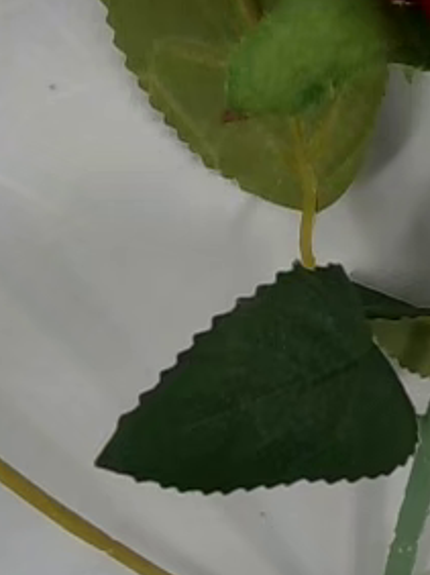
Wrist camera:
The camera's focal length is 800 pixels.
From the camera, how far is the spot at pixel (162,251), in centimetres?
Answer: 14.8
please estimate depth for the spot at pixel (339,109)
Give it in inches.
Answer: 5.0
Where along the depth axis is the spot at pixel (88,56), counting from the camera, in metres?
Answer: 0.132
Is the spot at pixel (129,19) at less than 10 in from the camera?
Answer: Yes
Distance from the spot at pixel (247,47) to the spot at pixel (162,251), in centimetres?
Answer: 7.8
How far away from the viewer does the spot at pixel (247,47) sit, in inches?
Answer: 2.8
